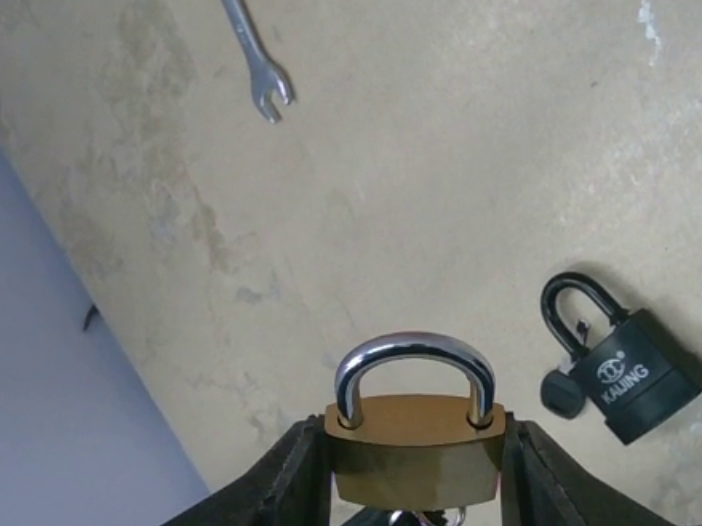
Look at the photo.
Find the brass padlock. Give the pixel, then the depth in millimetres. If something is missing from the image, reply 'unknown'.
=> (x=413, y=451), 151 millimeters
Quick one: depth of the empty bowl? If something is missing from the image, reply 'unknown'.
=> unknown
From where this photo was taken, how far away is the point at (x=557, y=259)?
=> 354 millimeters
